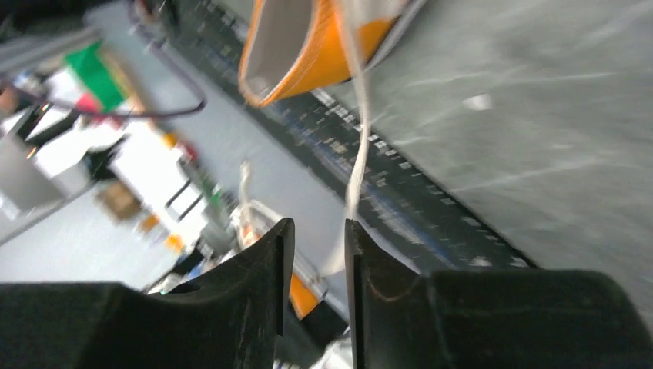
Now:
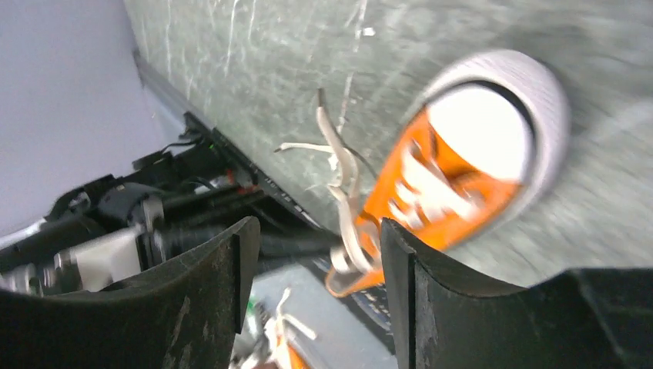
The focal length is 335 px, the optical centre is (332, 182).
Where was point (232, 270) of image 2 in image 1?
on the gripper
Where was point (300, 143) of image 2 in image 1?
out of view
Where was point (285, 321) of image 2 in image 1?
[252, 209]
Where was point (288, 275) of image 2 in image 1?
[242, 144]
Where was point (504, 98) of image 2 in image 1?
out of view
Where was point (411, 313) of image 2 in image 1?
on the gripper
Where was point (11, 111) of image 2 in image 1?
out of view
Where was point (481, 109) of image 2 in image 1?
out of view
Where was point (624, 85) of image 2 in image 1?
out of view
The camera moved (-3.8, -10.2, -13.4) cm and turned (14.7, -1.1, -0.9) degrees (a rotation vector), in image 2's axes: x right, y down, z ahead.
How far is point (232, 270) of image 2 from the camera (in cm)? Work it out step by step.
Same point in image 1: it moves with the camera, so can't triangulate
Depth: about 11.1 cm
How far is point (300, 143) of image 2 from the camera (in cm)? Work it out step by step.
Same point in image 1: out of view, so can't triangulate
Depth: about 37.6 cm
